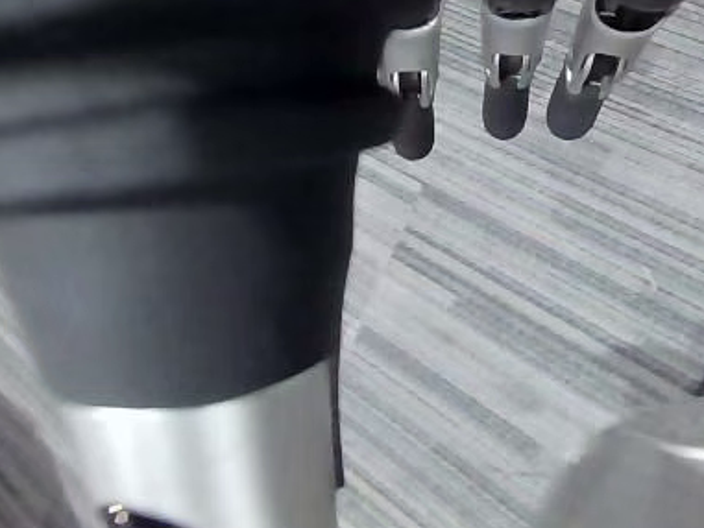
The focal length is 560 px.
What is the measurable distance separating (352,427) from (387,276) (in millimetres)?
201

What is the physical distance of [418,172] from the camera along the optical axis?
27.11 inches

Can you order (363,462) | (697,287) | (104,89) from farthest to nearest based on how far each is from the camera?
(363,462), (697,287), (104,89)

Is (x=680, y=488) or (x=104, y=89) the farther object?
(x=680, y=488)

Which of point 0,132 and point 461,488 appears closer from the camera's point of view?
point 0,132

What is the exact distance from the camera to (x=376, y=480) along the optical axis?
0.695m

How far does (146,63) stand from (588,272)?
1.904 ft

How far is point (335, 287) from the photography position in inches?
2.67

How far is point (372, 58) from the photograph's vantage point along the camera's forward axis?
6.1 cm

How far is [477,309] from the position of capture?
2.075ft

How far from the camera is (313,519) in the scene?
2.67 inches

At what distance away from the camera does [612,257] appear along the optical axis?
55.2cm

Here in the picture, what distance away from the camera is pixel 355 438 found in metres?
0.717

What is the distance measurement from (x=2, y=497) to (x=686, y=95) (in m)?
1.296

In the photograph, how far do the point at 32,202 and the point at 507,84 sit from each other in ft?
0.517

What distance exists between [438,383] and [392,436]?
9.4cm

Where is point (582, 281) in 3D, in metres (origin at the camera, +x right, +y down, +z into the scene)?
(0.244, 0.018, 0.567)

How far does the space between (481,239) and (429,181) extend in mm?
100

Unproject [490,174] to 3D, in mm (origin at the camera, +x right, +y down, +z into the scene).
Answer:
(160, -104, 635)

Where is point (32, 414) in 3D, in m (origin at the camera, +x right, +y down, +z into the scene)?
(-0.567, 0.273, 1.099)

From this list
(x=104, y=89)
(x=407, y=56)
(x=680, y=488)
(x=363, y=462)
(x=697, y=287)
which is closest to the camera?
(x=104, y=89)

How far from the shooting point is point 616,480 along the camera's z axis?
24.8 centimetres

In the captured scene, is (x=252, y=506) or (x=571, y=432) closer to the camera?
(x=252, y=506)
